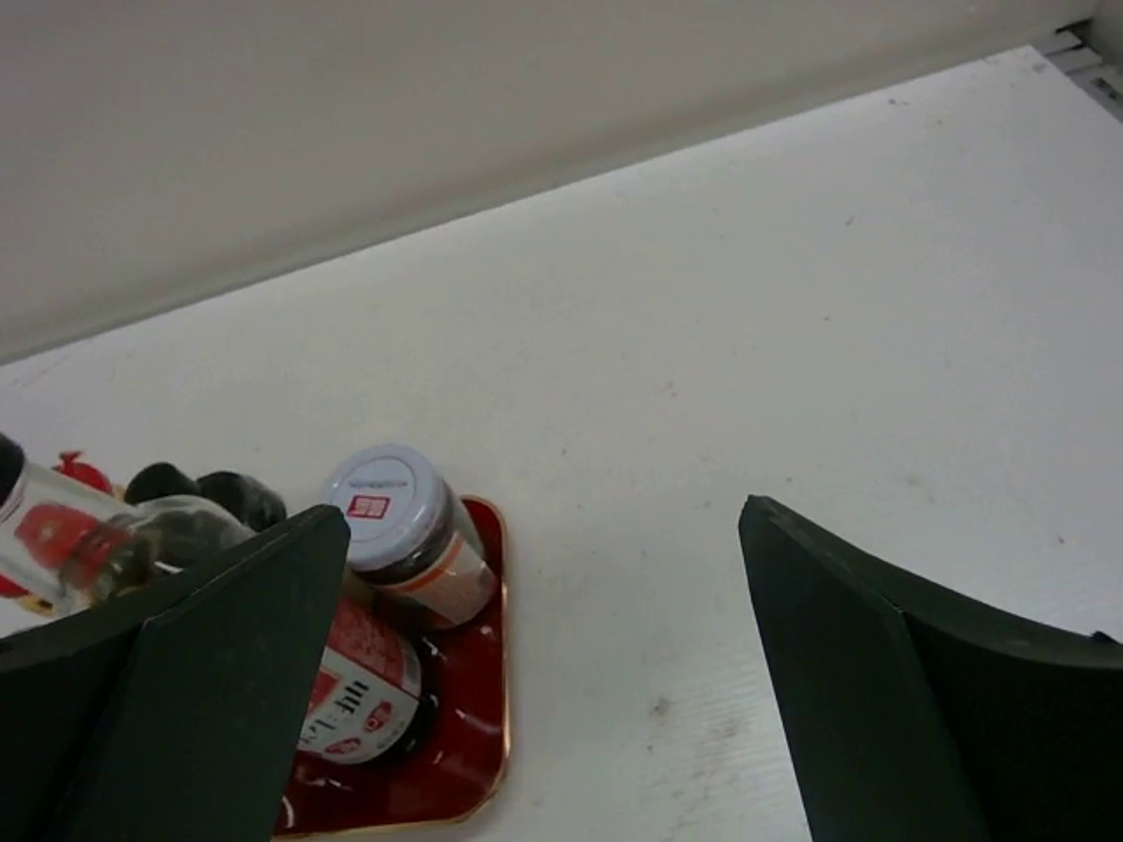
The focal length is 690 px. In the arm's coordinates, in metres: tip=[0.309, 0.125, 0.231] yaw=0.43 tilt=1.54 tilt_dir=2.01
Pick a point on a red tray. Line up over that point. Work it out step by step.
Red tray: at (430, 788)
Spot straight below the gripper: (696, 750)
Error right in the picture ≈ -0.125 m
Error up in the picture ≈ -0.010 m
Picture right, in the arm's axes = (cos(yaw), sin(yaw)) = (cos(0.43), sin(0.43)) = (0.909, 0.417)
Picture up, in the arm's axes = (-sin(yaw), cos(yaw)) = (-0.417, 0.909)
Move = error right × picture right + error up × picture up = -0.125 × (0.909, 0.417) + (-0.010) × (-0.417, 0.909) = (-0.109, -0.061) m
New position = tip + move = (0.309, 0.125) + (-0.109, -0.061) = (0.200, 0.064) m
Distance to move = √((-0.109)² + (-0.061)²) = 0.125 m
Lined up before moving (within 0.02 m)? 0.125 ≥ 0.02, so no
